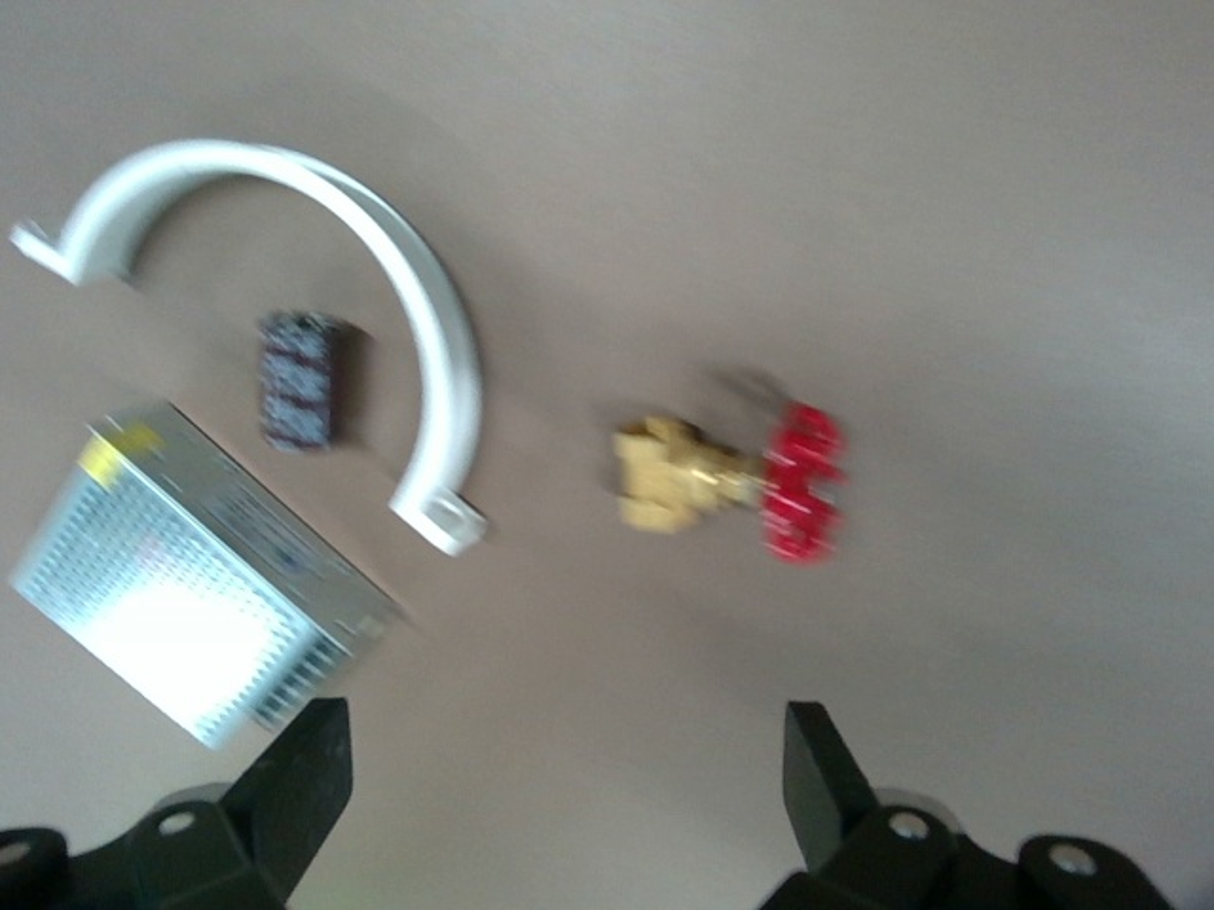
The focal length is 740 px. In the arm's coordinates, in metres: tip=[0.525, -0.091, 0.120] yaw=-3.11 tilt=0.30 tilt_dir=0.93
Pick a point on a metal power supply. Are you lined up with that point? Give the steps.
Metal power supply: pixel (188, 596)
Where the gripper would land: (649, 518)
Gap right in the image: about -0.183 m
Gap up in the image: about -0.030 m
Image right, in the arm's axes = (cos(yaw), sin(yaw)) = (cos(-3.11), sin(-3.11)) = (-1.000, -0.032)
Image up, in the arm's axes = (-sin(yaw), cos(yaw)) = (0.032, -1.000)
Move = gap right * image right + gap up * image up = -0.183 * (-1.000, -0.032) + (-0.030) * (0.032, -1.000) = (0.182, 0.036) m
Goal = tip + move = (0.525, -0.091) + (0.182, 0.036) = (0.707, -0.055) m
Length of the move = sqrt(0.182^2 + 0.036^2) = 0.186 m
Lined up (within 0.02 m)? 0.186 >= 0.02, so no
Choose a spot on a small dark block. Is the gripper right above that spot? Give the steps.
Small dark block: pixel (306, 378)
Where the gripper would land: (649, 518)
Gap right in the image: about -0.121 m
Gap up in the image: about 0.058 m
Image right, in the arm's axes = (cos(yaw), sin(yaw)) = (cos(-3.11), sin(-3.11)) = (-1.000, -0.032)
Image up, in the arm's axes = (-sin(yaw), cos(yaw)) = (0.032, -1.000)
Move = gap right * image right + gap up * image up = -0.121 * (-1.000, -0.032) + 0.058 * (0.032, -1.000) = (0.123, -0.054) m
Goal = tip + move = (0.525, -0.091) + (0.123, -0.054) = (0.648, -0.145) m
Length of the move = sqrt(0.123^2 + (-0.054)^2) = 0.134 m
Lined up (within 0.02 m)? 0.134 >= 0.02, so no
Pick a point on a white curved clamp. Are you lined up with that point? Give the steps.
White curved clamp: pixel (410, 285)
Where the gripper would land: (649, 518)
Gap right in the image: about -0.076 m
Gap up in the image: about 0.090 m
Image right, in the arm's axes = (cos(yaw), sin(yaw)) = (cos(-3.11), sin(-3.11)) = (-1.000, -0.032)
Image up, in the arm's axes = (-sin(yaw), cos(yaw)) = (0.032, -1.000)
Move = gap right * image right + gap up * image up = -0.076 * (-1.000, -0.032) + 0.090 * (0.032, -1.000) = (0.079, -0.088) m
Goal = tip + move = (0.525, -0.091) + (0.079, -0.088) = (0.604, -0.179) m
Length of the move = sqrt(0.079^2 + (-0.088)^2) = 0.118 m
Lined up (within 0.02 m)? 0.118 >= 0.02, so no
